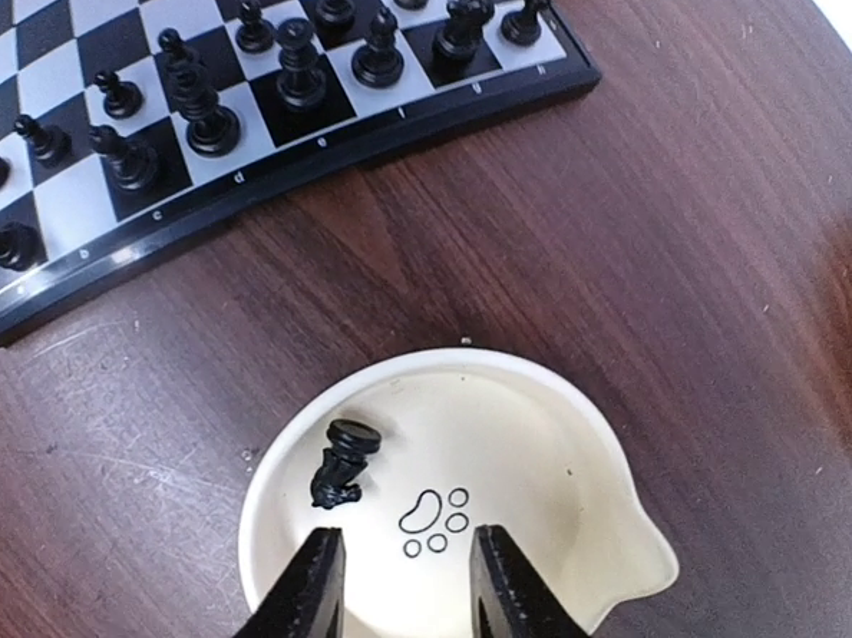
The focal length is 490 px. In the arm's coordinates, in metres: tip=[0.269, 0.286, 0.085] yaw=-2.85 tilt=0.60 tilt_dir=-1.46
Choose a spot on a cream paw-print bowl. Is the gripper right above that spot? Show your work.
Cream paw-print bowl: at (494, 440)
Spot straight below the gripper: (383, 484)
Offset right in the image ≈ 0.039 m
Offset up in the image ≈ 0.014 m
Image right, in the arm's axes = (cos(yaw), sin(yaw)) = (cos(-2.85), sin(-2.85)) = (-0.958, -0.287)
Image up, in the arm's axes = (-sin(yaw), cos(yaw)) = (0.287, -0.958)
Move = offset right · image right + offset up · image up = 0.039 · (-0.958, -0.287) + 0.014 · (0.287, -0.958) = (-0.033, -0.025) m
Goal = tip + move = (0.269, 0.286) + (-0.033, -0.025) = (0.236, 0.261) m
Distance to move = √((-0.033)² + (-0.025)²) = 0.041 m
Lined up (within 0.02 m)? 0.041 ≥ 0.02, so no
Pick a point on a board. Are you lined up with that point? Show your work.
Board: at (50, 17)
Spot straight below the gripper: (383, 484)
Offset right in the image ≈ -0.155 m
Offset up in the image ≈ 0.190 m
Image right, in the arm's axes = (cos(yaw), sin(yaw)) = (cos(-2.85), sin(-2.85)) = (-0.958, -0.287)
Image up, in the arm's axes = (-sin(yaw), cos(yaw)) = (0.287, -0.958)
Move = offset right · image right + offset up · image up = -0.155 · (-0.958, -0.287) + 0.190 · (0.287, -0.958) = (0.203, -0.138) m
Goal = tip + move = (0.269, 0.286) + (0.203, -0.138) = (0.472, 0.148) m
Distance to move = √(0.203² + (-0.138)²) = 0.245 m
Lined up (within 0.02 m)? 0.245 ≥ 0.02, so no
